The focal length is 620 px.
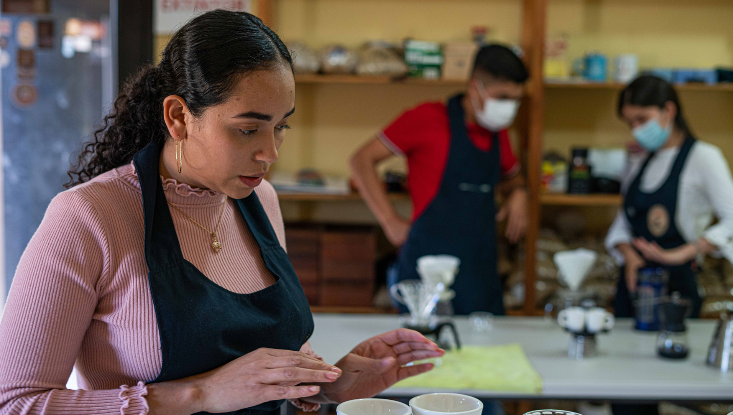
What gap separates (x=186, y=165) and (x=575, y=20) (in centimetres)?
341

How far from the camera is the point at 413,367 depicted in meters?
1.34

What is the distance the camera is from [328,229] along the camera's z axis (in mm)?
3629

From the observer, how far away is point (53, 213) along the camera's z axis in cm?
104

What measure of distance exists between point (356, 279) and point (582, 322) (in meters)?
1.79

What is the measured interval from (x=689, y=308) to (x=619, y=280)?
31.5 inches

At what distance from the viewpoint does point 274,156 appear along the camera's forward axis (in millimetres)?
1134

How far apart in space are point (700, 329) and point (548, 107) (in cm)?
198

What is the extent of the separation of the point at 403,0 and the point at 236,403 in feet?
10.9

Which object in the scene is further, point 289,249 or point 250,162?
point 289,249

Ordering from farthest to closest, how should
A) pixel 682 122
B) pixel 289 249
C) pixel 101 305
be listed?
pixel 289 249, pixel 682 122, pixel 101 305

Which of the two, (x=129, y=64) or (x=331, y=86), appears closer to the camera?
(x=129, y=64)

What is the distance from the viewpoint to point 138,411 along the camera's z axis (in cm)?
100

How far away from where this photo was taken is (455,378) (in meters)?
1.73

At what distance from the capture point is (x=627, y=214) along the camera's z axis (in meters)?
2.85

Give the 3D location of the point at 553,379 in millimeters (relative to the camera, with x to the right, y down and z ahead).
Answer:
(521, 479, 1731)

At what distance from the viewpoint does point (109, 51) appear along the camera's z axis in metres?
3.12

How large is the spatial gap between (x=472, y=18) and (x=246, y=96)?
10.3ft

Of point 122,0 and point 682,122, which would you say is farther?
point 682,122

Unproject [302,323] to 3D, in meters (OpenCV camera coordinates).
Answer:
(-0.13, 0.24, 1.29)

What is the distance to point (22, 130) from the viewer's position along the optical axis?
9.89 ft

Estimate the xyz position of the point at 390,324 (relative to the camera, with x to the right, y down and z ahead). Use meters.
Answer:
(0.09, 0.43, 2.31)

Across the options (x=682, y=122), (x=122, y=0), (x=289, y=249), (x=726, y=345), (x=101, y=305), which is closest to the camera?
(x=101, y=305)
